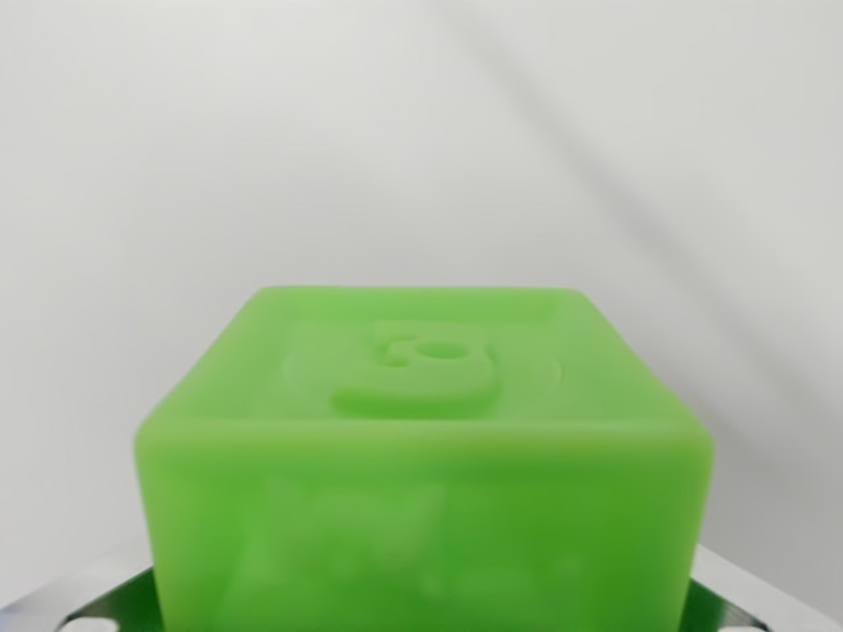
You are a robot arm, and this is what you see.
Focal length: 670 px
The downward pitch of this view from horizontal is 74°.
